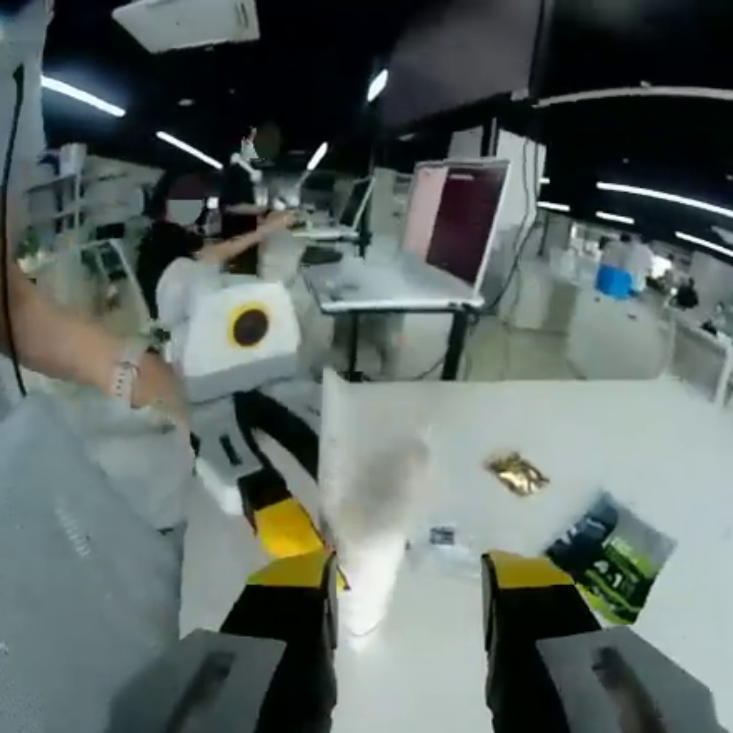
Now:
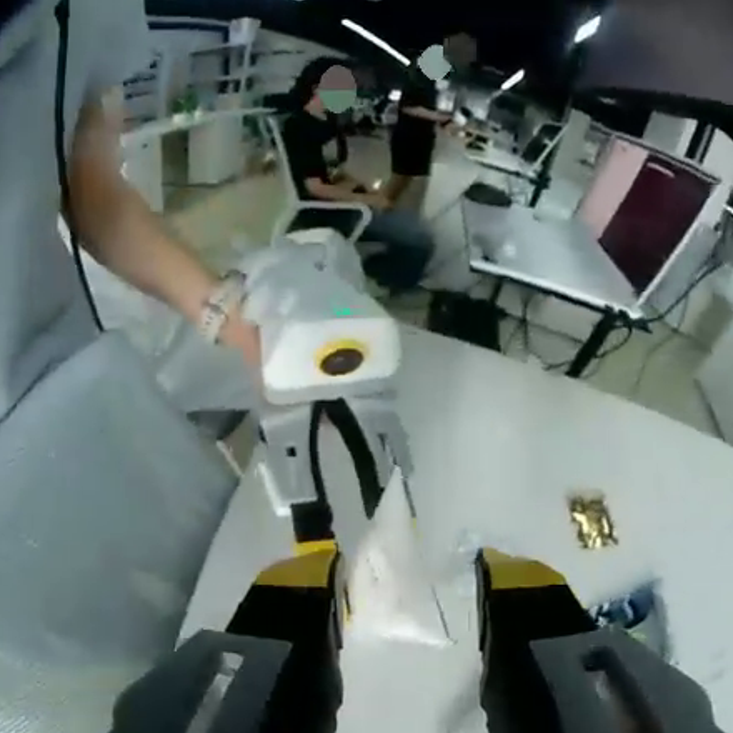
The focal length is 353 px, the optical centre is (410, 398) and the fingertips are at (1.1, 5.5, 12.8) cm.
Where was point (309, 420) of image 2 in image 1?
[234, 410]
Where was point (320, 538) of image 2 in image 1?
[278, 502]
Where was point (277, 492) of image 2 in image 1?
[220, 481]
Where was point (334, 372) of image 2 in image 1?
[246, 342]
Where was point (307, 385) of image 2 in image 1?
[225, 367]
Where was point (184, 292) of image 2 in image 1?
[92, 361]
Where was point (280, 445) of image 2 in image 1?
[213, 438]
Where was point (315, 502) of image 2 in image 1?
[261, 470]
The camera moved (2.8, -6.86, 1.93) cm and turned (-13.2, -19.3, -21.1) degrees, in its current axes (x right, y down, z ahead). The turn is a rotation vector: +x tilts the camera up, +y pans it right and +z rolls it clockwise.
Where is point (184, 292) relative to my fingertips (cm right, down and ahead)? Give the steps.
Same point in image 1: (92, 361)
Lens distortion: too large to triangulate
Estimated depth ≈ 22.7 cm
Right of the camera ≈ -17.8 cm
Down from the camera ≈ -8.4 cm
From the fingertips = (right, down, depth) - fingertips = (-17.8, -8.4, 22.7) - (1.1, 5.5, 12.8) = (-18.9, -13.9, 9.9) cm
Is that point where the fingertips would close? no
